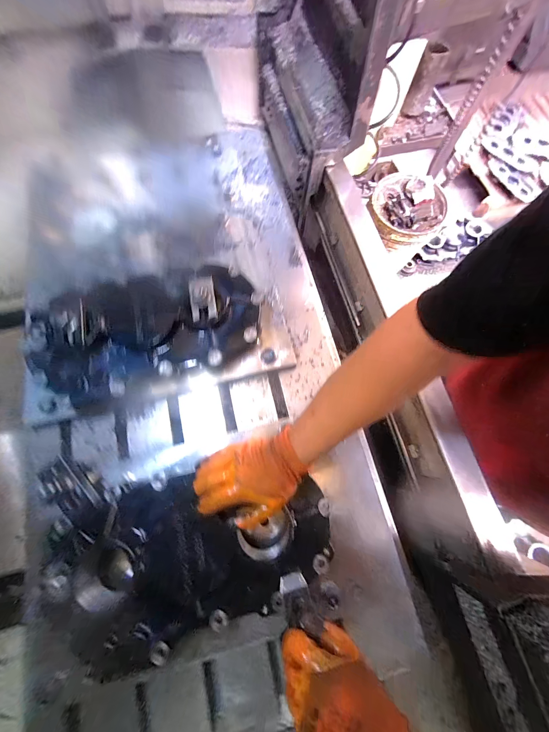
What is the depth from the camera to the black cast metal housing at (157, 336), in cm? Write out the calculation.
Edges: (26, 363), (259, 303)
True span parallel to the image plane ≈ 44.1 cm
Span in pixels = √((259 - 26)² + (363 - 303)²) = 241 px
Focal length ≈ 260 px
Distance = focal length · true span / span in pixels = 260 · 44.1 / 241 = 47.6 cm
